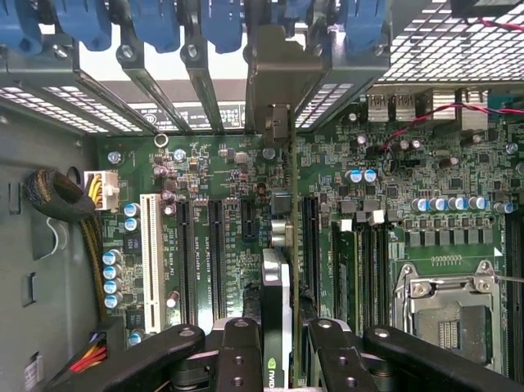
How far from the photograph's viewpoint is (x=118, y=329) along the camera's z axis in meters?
0.20

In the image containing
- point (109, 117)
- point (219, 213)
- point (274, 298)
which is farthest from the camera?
point (219, 213)

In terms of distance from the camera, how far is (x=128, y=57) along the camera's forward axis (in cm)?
10.2

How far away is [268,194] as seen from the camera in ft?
0.70

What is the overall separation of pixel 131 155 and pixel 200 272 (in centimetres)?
8.8

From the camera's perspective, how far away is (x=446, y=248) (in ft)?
0.72

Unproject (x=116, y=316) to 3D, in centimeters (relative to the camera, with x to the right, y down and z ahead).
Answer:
(-9.3, 7.5, 20.5)

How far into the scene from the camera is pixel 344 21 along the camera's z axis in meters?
0.10

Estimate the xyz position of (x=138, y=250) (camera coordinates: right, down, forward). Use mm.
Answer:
(-79, 33, 206)

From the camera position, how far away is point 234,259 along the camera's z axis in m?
0.21

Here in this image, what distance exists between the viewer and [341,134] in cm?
21.6

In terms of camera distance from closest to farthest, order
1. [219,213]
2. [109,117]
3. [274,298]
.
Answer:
[274,298]
[109,117]
[219,213]

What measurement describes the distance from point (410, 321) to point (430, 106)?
141mm

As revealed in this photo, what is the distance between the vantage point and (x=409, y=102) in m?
0.20

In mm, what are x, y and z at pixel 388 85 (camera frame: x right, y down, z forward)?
(73, -66, 184)

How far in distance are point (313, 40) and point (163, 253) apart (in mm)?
158

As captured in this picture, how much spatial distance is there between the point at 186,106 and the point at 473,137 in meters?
0.19

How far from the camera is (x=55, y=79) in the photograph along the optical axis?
10.6cm

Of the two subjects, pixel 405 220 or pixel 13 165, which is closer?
pixel 13 165

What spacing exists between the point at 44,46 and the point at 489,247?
27.1 centimetres

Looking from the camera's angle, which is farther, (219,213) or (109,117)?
(219,213)

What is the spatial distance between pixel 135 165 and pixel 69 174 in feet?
0.13

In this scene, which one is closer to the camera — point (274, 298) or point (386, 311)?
point (274, 298)
